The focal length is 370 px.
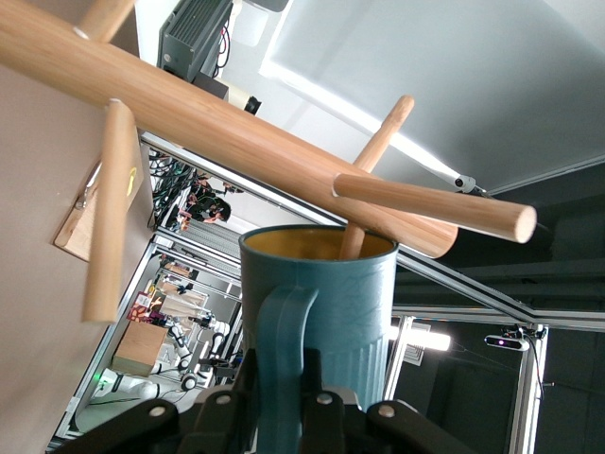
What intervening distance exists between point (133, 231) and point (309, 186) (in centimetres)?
125.1

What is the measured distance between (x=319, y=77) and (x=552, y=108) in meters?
1.743

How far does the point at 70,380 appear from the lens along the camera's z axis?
4.600 ft

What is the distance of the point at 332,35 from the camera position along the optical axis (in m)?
2.576

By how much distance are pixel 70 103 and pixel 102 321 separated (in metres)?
0.395

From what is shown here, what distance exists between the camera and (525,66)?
2330 mm

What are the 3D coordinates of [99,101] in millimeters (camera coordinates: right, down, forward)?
(-75, -47, 133)

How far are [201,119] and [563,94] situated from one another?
3.027m

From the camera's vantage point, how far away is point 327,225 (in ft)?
0.679

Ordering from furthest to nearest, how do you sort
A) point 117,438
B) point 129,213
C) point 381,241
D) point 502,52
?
point 502,52 → point 129,213 → point 381,241 → point 117,438

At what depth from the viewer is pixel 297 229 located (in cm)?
20.4

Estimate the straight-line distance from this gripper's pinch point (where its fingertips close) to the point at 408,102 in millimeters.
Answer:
172

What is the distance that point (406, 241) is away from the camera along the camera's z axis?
17.1 centimetres

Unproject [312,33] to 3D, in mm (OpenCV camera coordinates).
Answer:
(50, -1414, 2612)

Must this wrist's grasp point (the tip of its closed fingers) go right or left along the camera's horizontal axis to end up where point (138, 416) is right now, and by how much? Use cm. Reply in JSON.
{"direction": "left", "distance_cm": 3.8}

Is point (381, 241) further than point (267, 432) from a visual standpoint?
Yes

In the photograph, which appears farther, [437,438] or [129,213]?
[129,213]

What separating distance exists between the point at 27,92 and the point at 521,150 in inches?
137.85

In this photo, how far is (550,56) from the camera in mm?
2210

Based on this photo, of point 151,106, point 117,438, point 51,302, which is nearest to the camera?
point 117,438

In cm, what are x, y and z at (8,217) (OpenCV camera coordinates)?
(-31.4, -1.5, 38.4)

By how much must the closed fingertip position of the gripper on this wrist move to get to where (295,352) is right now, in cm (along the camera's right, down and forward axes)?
(0.7, -1.9, -3.3)

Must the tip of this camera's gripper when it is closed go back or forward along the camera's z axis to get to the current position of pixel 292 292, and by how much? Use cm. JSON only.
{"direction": "back", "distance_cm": 2.4}

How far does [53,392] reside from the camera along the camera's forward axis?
1.143m

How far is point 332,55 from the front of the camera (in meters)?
2.747

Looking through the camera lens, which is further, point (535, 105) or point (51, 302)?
point (535, 105)

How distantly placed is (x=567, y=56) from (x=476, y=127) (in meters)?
0.847
